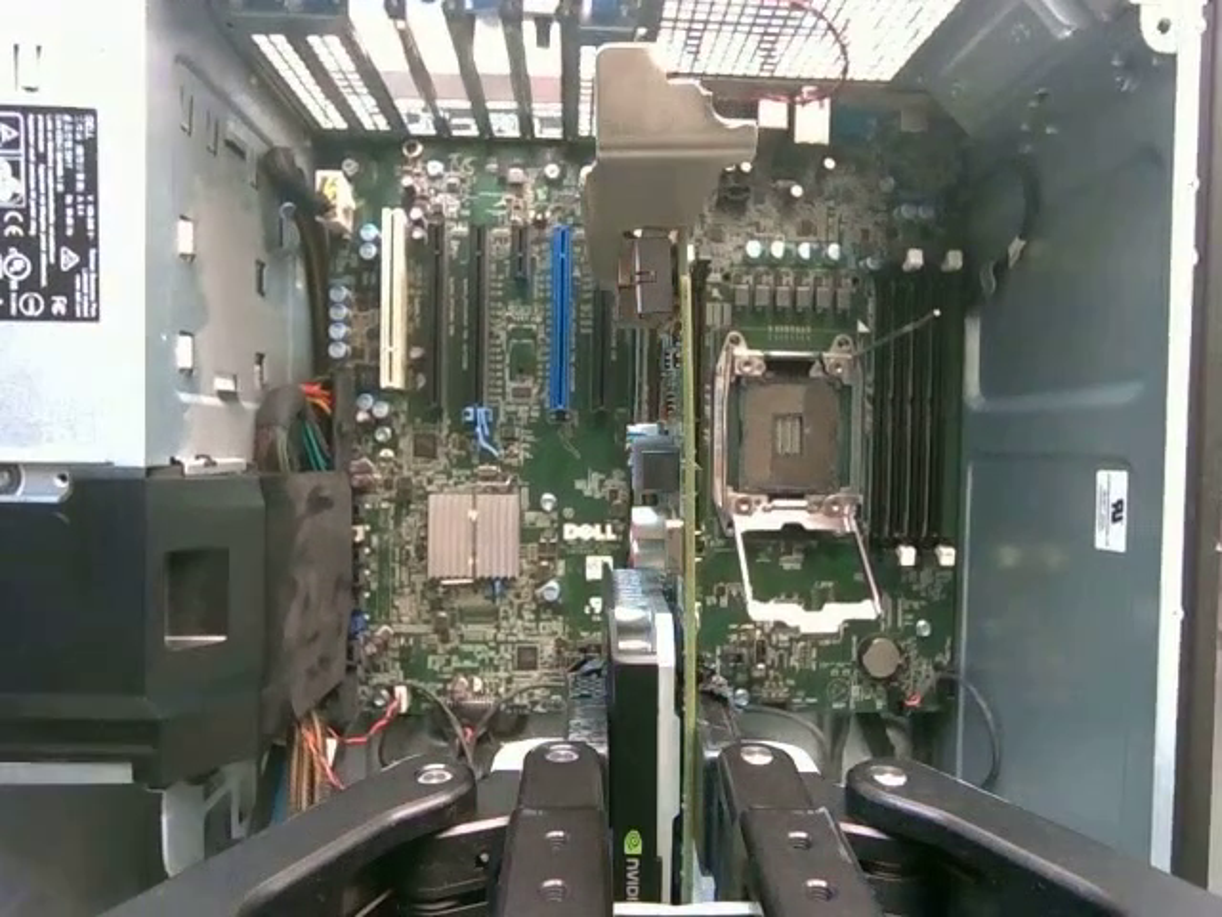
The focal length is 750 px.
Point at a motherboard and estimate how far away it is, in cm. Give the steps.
Pixel: (516, 467)
Endpoints: (357, 431), (954, 408)
Size in pixels = √((954 - 357)² + (431 - 408)²) = 597 px
Real size ≈ 30.3 cm
Depth = focal length · real size / size in pixels = 750 · 30.3 / 597 = 38.1 cm
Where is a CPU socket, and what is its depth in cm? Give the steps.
Pixel: (787, 405)
Endpoints: (781, 350), (801, 630)
Size in pixels = √((801 - 781)² + (630 - 350)²) = 281 px
Real size ≈ 13.9 cm
Depth = focal length · real size / size in pixels = 750 · 13.9 / 281 = 37.1 cm
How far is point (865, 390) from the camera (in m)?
0.384
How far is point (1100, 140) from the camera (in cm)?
28.4
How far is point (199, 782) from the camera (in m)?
0.260
